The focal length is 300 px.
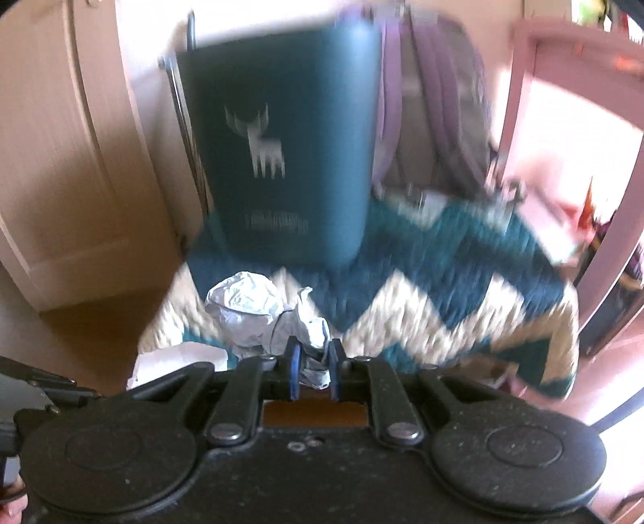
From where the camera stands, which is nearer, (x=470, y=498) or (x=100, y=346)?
(x=470, y=498)

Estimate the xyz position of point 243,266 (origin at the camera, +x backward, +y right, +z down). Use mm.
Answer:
(-401, -101, -11)

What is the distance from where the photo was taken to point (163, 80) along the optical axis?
0.58 metres

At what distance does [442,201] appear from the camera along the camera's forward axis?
51.1 cm

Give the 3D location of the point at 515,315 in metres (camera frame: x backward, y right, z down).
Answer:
(-0.352, 0.277, 0.058)

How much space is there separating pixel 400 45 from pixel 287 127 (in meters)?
0.40

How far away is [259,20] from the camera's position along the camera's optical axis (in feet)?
1.62

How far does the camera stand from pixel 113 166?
0.61m

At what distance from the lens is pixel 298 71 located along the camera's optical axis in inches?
8.54

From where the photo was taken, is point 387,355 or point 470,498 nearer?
point 470,498

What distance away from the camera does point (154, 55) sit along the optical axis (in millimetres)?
525

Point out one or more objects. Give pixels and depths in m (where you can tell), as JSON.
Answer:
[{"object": "crumpled foil wad", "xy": [262, 319]}, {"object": "dark teal bin", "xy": [282, 153], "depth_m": 0.278}]

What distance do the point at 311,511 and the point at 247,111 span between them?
0.970 ft

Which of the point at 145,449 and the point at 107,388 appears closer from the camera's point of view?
the point at 145,449

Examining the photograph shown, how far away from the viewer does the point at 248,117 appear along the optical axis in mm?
255

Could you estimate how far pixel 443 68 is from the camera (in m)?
0.42

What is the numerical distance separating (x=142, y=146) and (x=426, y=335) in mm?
754

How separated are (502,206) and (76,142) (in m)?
1.01
